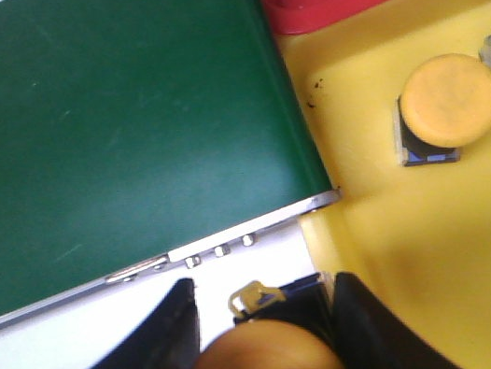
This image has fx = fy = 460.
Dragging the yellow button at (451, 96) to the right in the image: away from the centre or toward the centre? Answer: Away from the centre.
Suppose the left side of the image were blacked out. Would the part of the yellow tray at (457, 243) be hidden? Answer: No.
